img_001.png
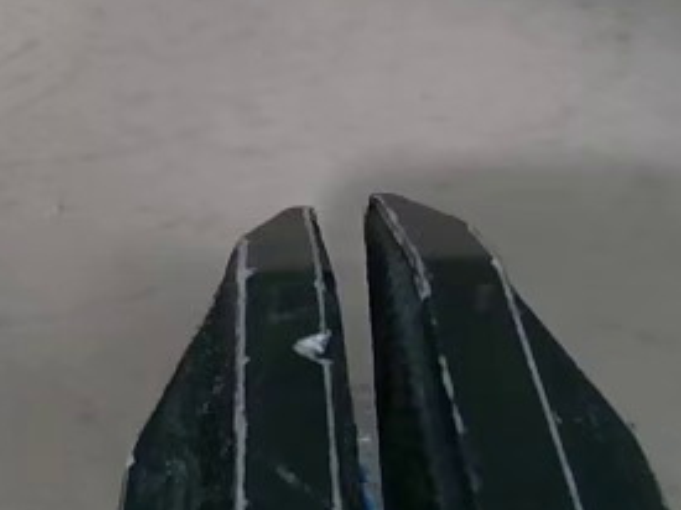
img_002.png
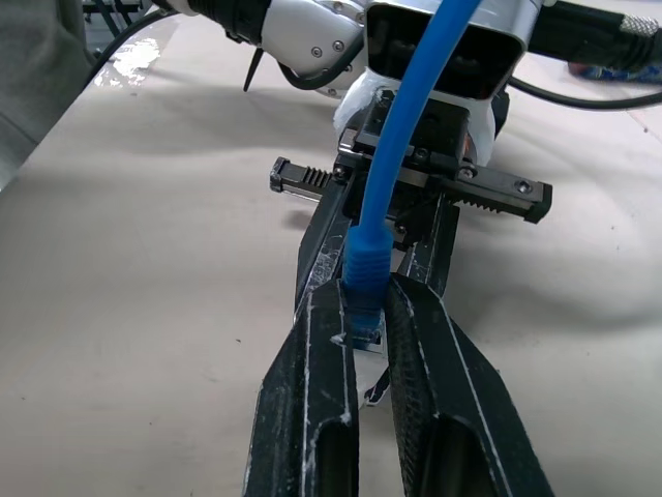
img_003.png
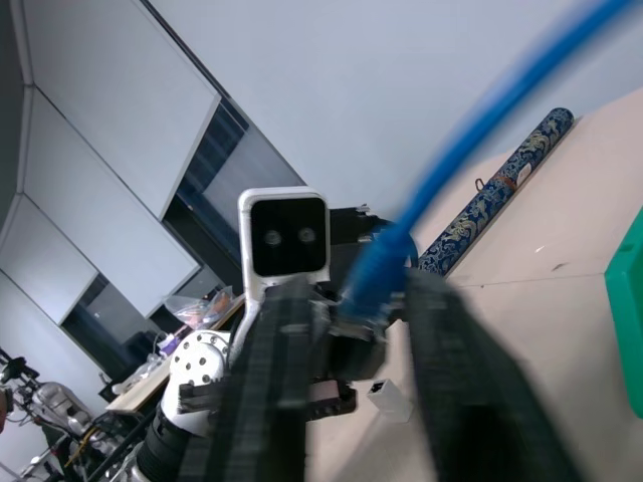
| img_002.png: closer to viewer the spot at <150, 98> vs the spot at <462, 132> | spot at <462, 132> |
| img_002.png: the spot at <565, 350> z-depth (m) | 0.142 |
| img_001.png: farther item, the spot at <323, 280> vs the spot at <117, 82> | spot at <117, 82> |
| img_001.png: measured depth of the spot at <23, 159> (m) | 0.111 |
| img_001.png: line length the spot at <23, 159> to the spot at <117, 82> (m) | 0.015 |
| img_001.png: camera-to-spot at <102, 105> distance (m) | 0.114 |
